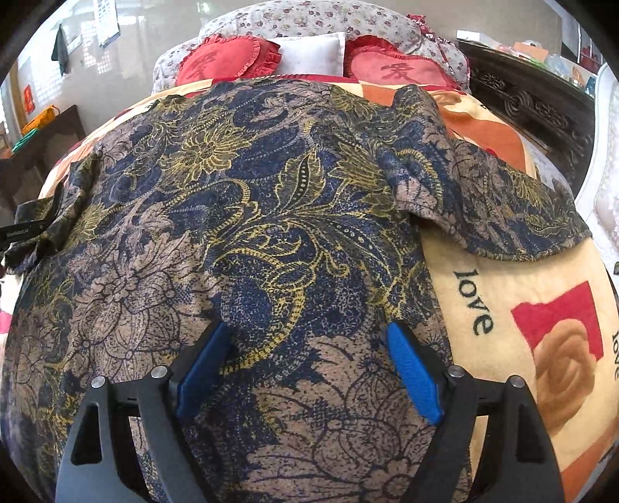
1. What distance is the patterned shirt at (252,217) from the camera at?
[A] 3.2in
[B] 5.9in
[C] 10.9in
[B]
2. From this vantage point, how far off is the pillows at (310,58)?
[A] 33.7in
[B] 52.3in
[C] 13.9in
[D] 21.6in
[D]
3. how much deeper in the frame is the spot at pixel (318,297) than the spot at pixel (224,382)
0.9in.
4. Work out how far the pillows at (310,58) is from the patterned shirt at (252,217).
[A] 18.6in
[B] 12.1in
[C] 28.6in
[C]
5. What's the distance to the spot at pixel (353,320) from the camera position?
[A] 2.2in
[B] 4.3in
[B]
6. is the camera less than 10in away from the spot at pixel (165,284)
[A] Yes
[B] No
[A]
